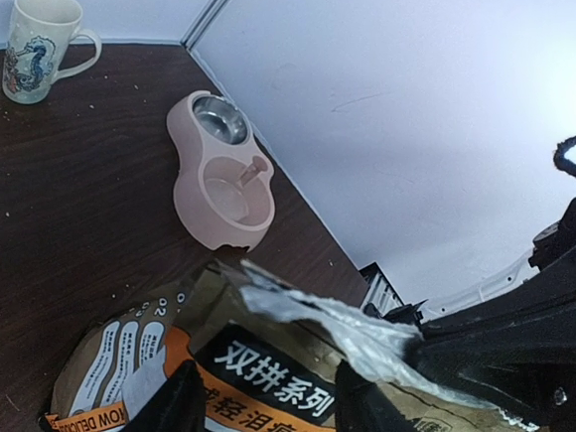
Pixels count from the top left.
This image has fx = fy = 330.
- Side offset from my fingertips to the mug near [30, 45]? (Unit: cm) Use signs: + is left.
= 28.2
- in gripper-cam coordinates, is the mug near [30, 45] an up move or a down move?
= up
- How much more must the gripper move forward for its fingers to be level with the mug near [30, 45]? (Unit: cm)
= 27.9
